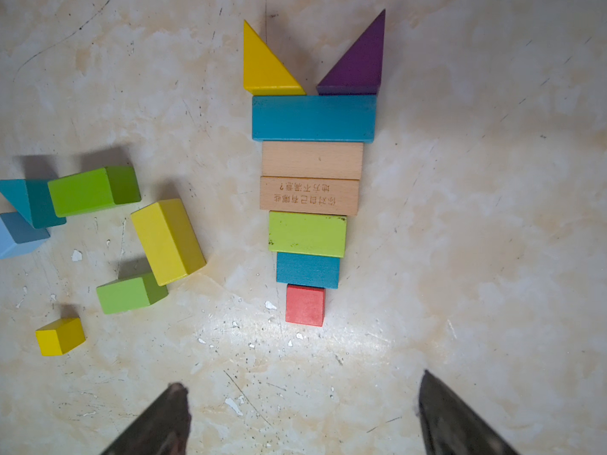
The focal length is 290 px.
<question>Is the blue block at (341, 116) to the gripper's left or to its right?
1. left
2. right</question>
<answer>2</answer>
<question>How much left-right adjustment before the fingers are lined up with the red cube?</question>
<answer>0.2 cm left</answer>
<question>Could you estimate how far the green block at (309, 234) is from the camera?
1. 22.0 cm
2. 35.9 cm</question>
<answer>1</answer>
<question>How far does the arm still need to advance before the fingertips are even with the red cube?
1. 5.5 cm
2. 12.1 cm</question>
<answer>2</answer>
